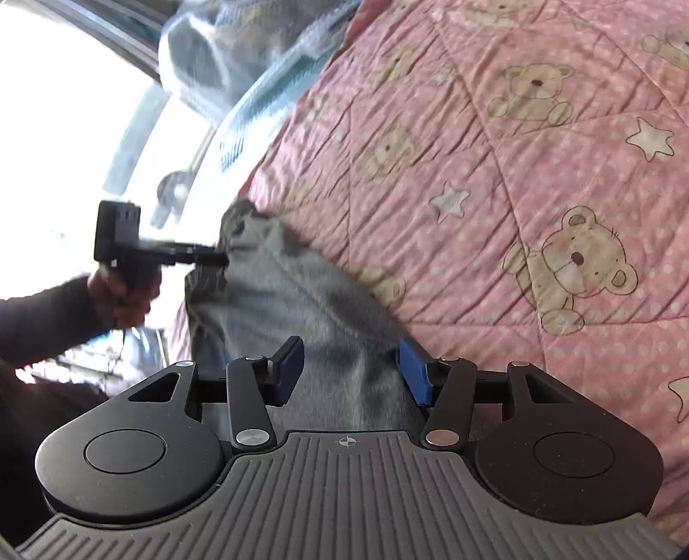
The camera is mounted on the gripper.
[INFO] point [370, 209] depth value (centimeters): 25
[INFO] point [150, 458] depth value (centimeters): 5
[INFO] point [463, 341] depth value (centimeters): 16
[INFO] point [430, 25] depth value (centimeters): 26
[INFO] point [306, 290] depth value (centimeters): 23
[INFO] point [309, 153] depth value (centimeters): 35
